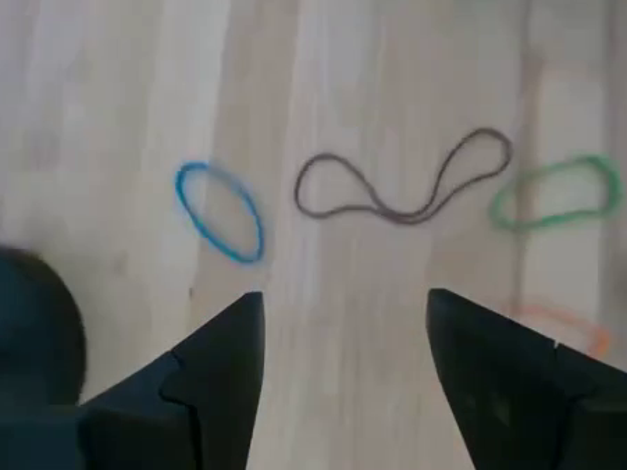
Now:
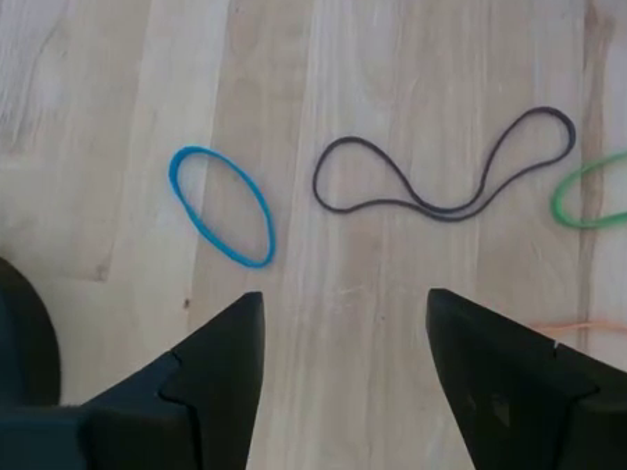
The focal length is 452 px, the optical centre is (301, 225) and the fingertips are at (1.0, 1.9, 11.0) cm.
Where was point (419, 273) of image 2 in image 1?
[383, 267]
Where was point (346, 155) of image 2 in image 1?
[323, 169]
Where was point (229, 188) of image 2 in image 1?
[225, 197]
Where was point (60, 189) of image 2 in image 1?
[83, 197]
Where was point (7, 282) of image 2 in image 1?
[41, 280]
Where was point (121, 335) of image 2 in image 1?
[137, 321]
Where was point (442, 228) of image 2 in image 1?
[402, 230]
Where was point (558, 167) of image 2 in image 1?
[497, 179]
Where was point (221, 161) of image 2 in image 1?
[218, 175]
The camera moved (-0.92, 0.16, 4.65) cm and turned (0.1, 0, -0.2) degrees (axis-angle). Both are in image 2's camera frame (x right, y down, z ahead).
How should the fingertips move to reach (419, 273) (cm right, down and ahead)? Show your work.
In image 1: (383, 267)
Lens distortion: small
With the camera's turn undone = (383, 267) rotated by (-0.1, 0, 0.2) degrees = (383, 268)
Disparity in x = 383 − 419 = -36 px
Pixels from centre = 383 − 301 = 82 px
Depth = (focal length × move right − pixels from centre × move ahead) ÷ disparity = (452 × (-0.92) − 82 × 4.65) ÷ (-36) = (-415.84 − 381.3) ÷ (-36) = -797.14 ÷ (-36) = 22.1 cm
Right of the camera = (x − centre x) × depth ÷ focal length = (419 − 301) × 22.1 ÷ 452 = 5.8 cm
Down from the camera = (y − centre y) × depth ÷ focal length = (273 − 225) × 22.1 ÷ 452 = 2.3 cm
Offset = (right, down, depth) − fingertips = (5.8, 2.3, 22.1) − (1.0, 1.9, 11.0) = (4.8, 0.4, 11.1) cm
Between the fingers? no
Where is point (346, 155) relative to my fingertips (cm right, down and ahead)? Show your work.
In image 1: (323, 169)
Lens distortion: small
With the camera's turn undone = (323, 169) rotated by (-0.1, 0, 0.2) degrees = (323, 170)
Disparity in x = 323 − 346 = -23 px
Pixels from centre = 323 − 301 = 22 px
Depth = (focal length × move right − pixels from centre × move ahead) ÷ disparity = (452 × (-0.92) − 22 × 4.65) ÷ (-23) = (-415.84 − 102.3) ÷ (-23) = -518.14 ÷ (-23) = 22.5 cm
Right of the camera = (x − centre x) × depth ÷ focal length = (346 − 301) × 22.5 ÷ 452 = 2.2 cm
Down from the camera = (y − centre y) × depth ÷ focal length = (155 − 225) × 22.5 ÷ 452 = -3.5 cm
Offset = (right, down, depth) − fingertips = (2.2, -3.5, 22.5) − (1.0, 1.9, 11.0) = (1.2, -5.4, 11.5) cm
Between the fingers? no
